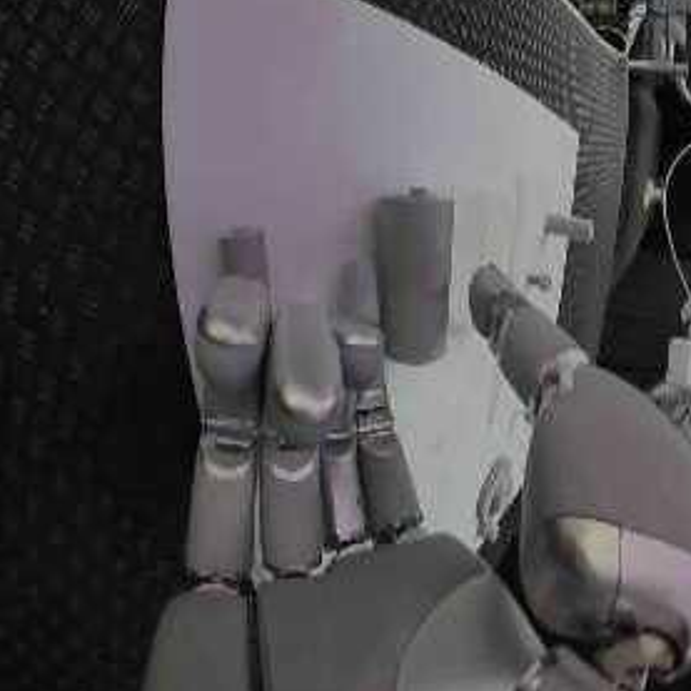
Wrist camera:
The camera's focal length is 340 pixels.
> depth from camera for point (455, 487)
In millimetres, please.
257 millimetres.
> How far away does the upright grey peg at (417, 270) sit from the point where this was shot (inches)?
5.0 inches.
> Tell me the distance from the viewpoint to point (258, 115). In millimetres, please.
105 millimetres.
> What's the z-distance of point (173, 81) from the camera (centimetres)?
8.6 centimetres.
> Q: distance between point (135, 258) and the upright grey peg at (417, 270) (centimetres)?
10.1 centimetres.
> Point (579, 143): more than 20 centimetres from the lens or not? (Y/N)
Y.
